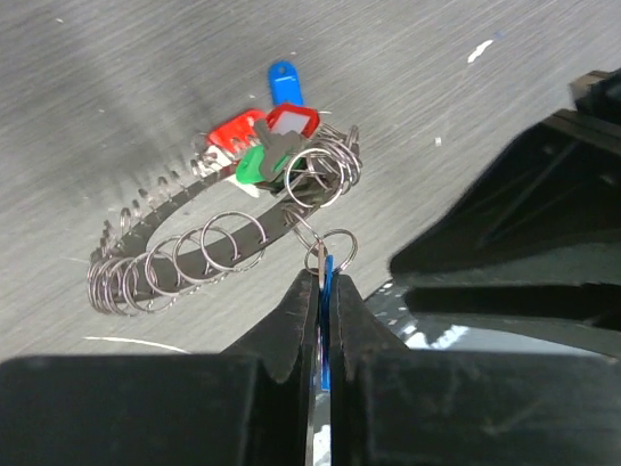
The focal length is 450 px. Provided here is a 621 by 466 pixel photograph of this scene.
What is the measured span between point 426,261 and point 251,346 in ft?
0.311

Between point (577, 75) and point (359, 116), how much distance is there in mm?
289

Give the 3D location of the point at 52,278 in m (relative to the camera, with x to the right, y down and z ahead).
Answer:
(-0.169, 0.030, 0.298)

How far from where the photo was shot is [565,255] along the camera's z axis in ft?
0.399

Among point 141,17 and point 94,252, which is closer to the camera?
point 141,17

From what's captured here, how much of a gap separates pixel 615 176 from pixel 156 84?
26.3 cm

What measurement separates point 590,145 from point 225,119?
0.242 metres

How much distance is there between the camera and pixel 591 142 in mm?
133

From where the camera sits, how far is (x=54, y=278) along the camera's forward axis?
0.298 m

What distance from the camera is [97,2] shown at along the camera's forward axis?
0.264 metres

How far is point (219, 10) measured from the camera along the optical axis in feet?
0.967

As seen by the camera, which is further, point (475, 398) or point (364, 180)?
point (364, 180)

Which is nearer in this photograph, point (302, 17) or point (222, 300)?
point (302, 17)

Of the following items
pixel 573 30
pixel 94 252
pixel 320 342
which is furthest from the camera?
pixel 573 30

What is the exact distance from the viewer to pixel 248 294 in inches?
14.53

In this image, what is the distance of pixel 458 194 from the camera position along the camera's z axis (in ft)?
1.464

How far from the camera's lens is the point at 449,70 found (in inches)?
15.54

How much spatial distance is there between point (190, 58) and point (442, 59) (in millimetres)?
220

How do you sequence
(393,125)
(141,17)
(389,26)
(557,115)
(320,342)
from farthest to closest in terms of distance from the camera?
(393,125) → (389,26) → (141,17) → (557,115) → (320,342)

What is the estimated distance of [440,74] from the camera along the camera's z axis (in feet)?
1.285

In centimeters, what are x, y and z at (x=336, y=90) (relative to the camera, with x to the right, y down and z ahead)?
(2.1, -11.2, 35.0)

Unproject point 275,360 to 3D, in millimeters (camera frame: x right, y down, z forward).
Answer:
(-6, 21, 75)

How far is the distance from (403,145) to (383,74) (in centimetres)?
6.5
